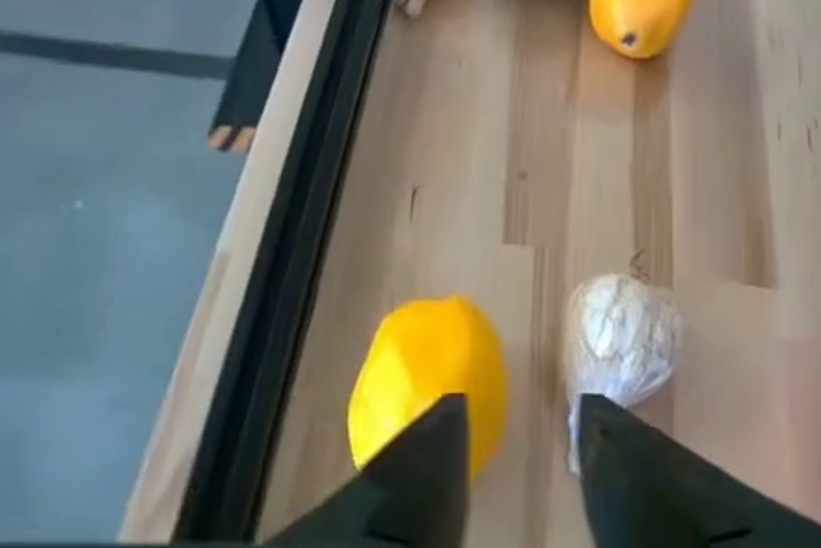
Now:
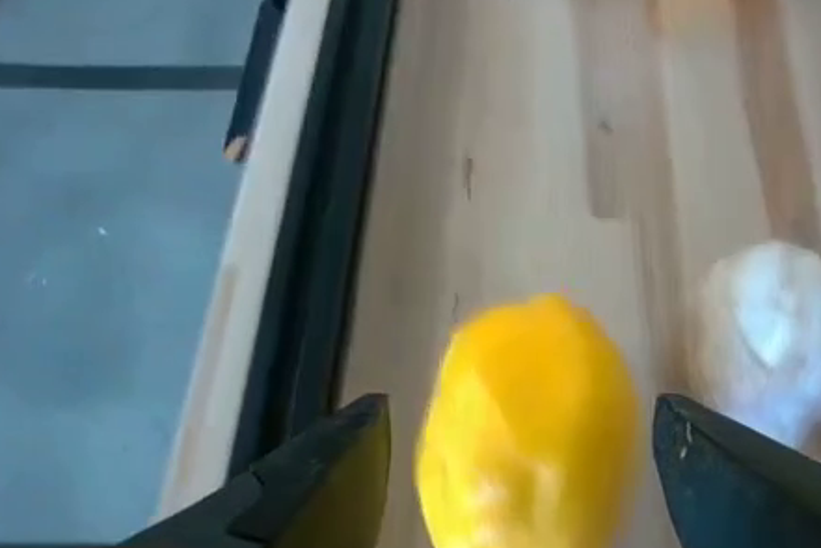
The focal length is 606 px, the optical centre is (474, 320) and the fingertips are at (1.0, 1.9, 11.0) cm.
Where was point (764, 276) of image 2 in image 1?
[602, 295]
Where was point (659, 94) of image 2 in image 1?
[568, 153]
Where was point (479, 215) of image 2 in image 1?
[418, 232]
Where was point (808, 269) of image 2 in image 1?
[631, 293]
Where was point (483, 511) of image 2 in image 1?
[390, 435]
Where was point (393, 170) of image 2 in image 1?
[356, 191]
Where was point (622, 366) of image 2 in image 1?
[500, 351]
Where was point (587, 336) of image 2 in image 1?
[473, 325]
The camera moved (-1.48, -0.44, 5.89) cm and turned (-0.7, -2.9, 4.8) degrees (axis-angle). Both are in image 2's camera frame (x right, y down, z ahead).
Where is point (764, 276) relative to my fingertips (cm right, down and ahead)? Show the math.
Same point in image 1: (602, 295)
Lens distortion: small
With the camera's turn undone = (602, 295) rotated by (0.7, 2.9, -4.8) degrees = (632, 275)
Parallax in x = 632 - 764 = -132 px
Pixels from centre = 632 - 474 = 158 px
Depth = (focal length * move right - pixels from centre * move ahead) / parallax = (606 * (-1.48) - 158 * 5.89) / (-132) = (-896.88 - 930.62) / (-132) = -1827.5 / (-132) = 13.8 cm
Right of the camera = (x - centre x) * depth / focal length = (764 - 474) * 13.8 / 606 = 6.6 cm
Down from the camera = (y - centre y) * depth / focal length = (276 - 320) * 13.8 / 606 = -1.0 cm
From the fingertips = (right, down, depth) - fingertips = (6.6, -1.0, 13.8) - (1.0, 1.9, 11.0) = (5.6, -2.9, 2.8) cm
Between the fingers? no
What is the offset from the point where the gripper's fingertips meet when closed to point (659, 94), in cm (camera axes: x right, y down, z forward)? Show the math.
Same point in image 1: (568, 153)
Lens distortion: small
With the camera's turn undone = (568, 153) rotated by (0.7, 2.9, -4.8) degrees = (585, 135)
Parallax in x = 585 - 659 = -74 px
Pixels from centre = 585 - 474 = 111 px
Depth = (focal length * move right - pixels from centre * move ahead) / parallax = (606 * (-1.48) - 111 * 5.89) / (-74) = (-896.88 - 653.79) / (-74) = -1550.67 / (-74) = 21.0 cm
Right of the camera = (x - centre x) * depth / focal length = (659 - 474) * 21.0 / 606 = 6.4 cm
Down from the camera = (y - centre y) * depth / focal length = (94 - 320) * 21.0 / 606 = -7.8 cm
From the fingertips = (right, down, depth) - fingertips = (6.4, -7.8, 21.0) - (1.0, 1.9, 11.0) = (5.4, -9.7, 10.0) cm
Between the fingers? no
